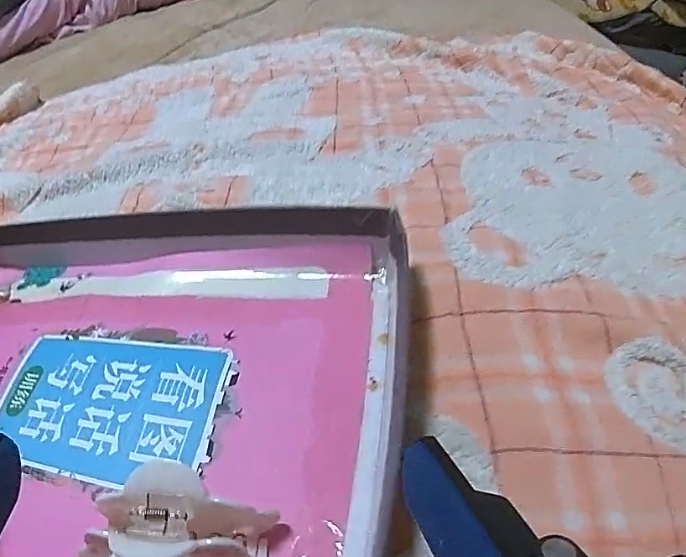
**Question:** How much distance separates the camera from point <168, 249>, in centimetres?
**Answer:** Looks like 30.9 cm.

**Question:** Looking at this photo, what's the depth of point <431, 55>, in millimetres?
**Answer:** Somewhere near 578 mm.

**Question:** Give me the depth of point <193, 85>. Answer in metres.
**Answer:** Its depth is about 0.584 m.

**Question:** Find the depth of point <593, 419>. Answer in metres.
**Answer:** Around 0.204 m.

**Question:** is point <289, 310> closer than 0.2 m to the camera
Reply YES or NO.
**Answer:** NO.

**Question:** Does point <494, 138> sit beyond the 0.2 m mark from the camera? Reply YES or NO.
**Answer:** YES.

